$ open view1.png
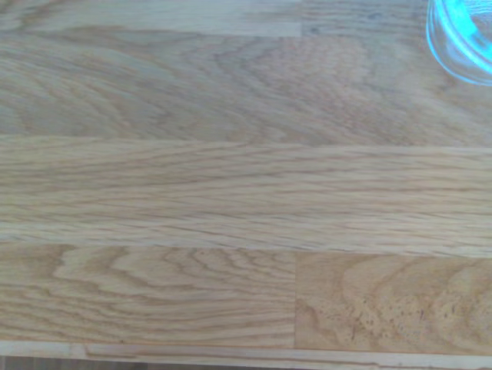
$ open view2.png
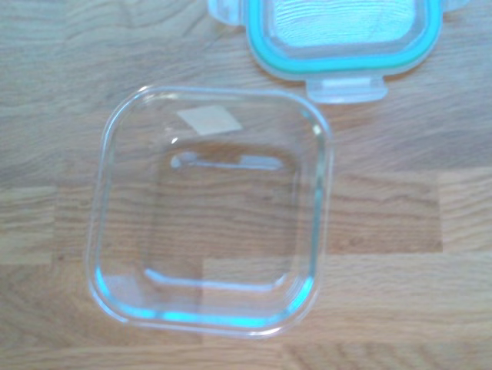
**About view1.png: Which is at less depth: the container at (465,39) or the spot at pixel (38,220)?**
The container at (465,39) sits closer.

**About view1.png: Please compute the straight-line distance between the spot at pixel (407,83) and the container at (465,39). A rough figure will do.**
About 46 mm apart.

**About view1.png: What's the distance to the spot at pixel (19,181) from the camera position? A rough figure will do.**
Approximately 214 mm.

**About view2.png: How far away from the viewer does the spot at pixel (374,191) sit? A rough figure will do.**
295 mm or so.

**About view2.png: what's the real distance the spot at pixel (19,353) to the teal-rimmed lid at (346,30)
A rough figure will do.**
Around 300 mm, point to point.

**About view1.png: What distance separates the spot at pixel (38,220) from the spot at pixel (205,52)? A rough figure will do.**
109 mm

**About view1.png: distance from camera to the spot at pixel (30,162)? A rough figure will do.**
It's about 215 mm away.

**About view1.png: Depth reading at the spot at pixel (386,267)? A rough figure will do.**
That's 209 mm.

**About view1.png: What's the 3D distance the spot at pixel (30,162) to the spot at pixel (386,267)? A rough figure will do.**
It's about 170 mm.

